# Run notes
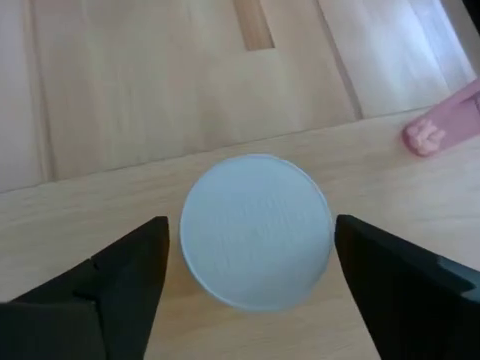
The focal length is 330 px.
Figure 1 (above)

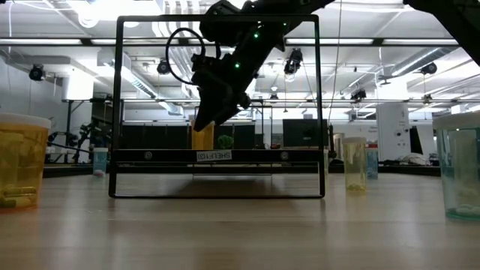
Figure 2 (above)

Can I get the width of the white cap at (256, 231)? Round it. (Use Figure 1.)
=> 5 centimetres.
